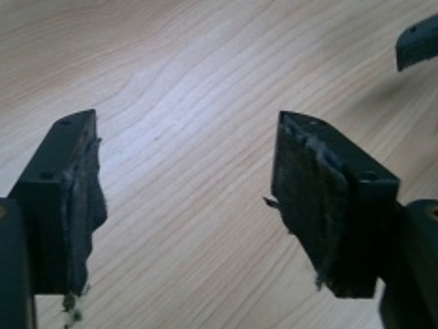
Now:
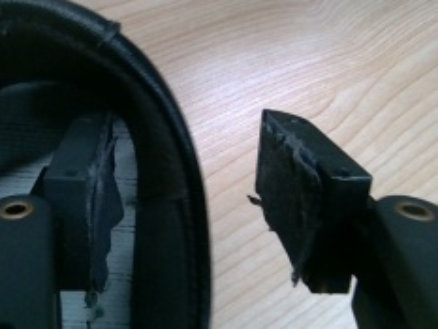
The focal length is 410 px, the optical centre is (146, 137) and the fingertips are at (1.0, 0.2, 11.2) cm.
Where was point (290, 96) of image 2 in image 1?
[87, 82]
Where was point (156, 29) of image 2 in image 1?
out of view
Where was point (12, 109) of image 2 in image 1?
out of view
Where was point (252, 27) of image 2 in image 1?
[49, 30]
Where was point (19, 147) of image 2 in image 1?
out of view
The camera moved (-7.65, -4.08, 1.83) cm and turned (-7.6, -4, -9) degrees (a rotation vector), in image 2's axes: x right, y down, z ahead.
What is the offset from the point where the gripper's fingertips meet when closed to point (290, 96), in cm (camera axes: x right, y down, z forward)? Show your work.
In image 1: (87, 82)
Lens distortion: small
Corrected for the turn = (87, 82) rotated by (7.6, 4, 9) degrees = (128, 19)
Parallax in x = 128 - 290 = -162 px
Pixels from centre = 128 - 146 = -18 px
Depth = (focal length * move right - pixels from centre * move ahead) / parallax = (410 * (-7.65) - (-18) * 1.83) / (-162) = (-3136.5 - (-32.94)) / (-162) = -3103.56 / (-162) = 19.2 cm
Right of the camera = (x - centre x) * depth / focal length = (290 - 146) * 19.2 / 410 = 6.7 cm
Down from the camera = (y - centre y) * depth / focal length = (96 - 137) * 19.2 / 410 = -1.9 cm
From the fingertips = (right, down, depth) - fingertips = (6.7, -1.9, 19.2) - (1.0, 0.2, 11.2) = (5.7, -2.1, 8.0) cm
Would the fingertips close on that exact spot? no
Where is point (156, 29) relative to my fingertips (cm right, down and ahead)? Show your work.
In image 1: out of view, so can't triangulate
Estimated depth ≈ 18.7 cm
Right of the camera = (x - centre x) * depth / focal length = (156 - 146) * 18.7 / 410 = 0.5 cm
Down from the camera = (y - centre y) * depth / focal length = (29 - 137) * 18.7 / 410 = -4.9 cm
From the fingertips = (right, down, depth) - fingertips = (0.5, -4.9, 18.7) - (1.0, 0.2, 11.2) = (-0.5, -5.1, 7.5) cm
Would the fingertips close on that exact spot? no
